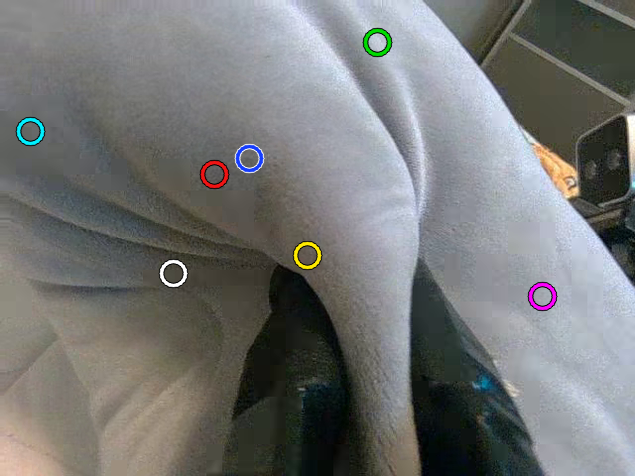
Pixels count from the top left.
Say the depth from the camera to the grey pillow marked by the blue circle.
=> 2.5 in
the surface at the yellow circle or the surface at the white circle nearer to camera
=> the surface at the yellow circle
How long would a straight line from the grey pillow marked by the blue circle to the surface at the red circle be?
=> 0.3 in
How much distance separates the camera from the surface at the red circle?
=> 2.6 in
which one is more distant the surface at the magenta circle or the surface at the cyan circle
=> the surface at the magenta circle
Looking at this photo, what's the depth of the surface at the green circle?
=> 3.3 in
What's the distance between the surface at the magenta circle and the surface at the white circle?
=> 3.8 in
